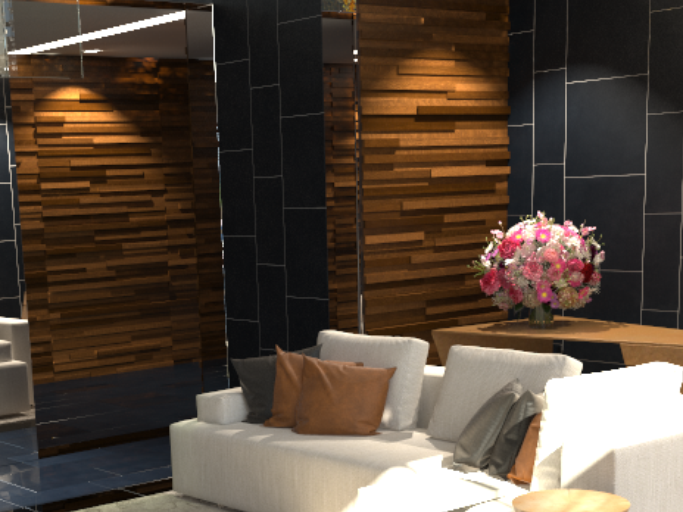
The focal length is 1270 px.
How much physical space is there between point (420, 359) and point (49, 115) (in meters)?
5.92

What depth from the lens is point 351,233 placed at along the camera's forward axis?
25.5 feet

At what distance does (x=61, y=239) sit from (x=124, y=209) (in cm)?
70

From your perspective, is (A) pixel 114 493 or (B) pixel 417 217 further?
(B) pixel 417 217

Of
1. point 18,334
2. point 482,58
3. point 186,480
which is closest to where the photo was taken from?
point 186,480

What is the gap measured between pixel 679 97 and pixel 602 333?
4.68 feet

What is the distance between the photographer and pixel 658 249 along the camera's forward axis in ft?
25.4

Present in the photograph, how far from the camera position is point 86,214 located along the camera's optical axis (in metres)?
11.3

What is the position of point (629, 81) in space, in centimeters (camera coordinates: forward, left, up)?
(786, -166, 98)

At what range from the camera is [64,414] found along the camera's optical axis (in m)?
9.43

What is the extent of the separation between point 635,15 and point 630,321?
1.76 meters

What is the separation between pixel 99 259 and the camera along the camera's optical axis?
37.5 ft

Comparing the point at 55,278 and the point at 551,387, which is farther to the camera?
the point at 55,278

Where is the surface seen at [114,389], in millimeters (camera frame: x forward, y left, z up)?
(10606, 1920, -1114)

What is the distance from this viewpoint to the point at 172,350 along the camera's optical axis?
11994 millimetres

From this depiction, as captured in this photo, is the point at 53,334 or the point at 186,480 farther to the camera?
the point at 53,334

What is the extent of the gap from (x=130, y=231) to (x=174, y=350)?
3.99ft

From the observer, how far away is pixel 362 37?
7.65 metres

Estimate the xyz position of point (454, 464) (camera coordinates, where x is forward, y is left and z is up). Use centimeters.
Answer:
(529, -47, -87)

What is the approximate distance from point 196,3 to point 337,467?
401cm

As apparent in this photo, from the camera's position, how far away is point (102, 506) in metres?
6.48

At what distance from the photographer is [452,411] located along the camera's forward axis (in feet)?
19.3

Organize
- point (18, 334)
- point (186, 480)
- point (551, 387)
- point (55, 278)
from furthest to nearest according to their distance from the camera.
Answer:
point (55, 278)
point (18, 334)
point (186, 480)
point (551, 387)
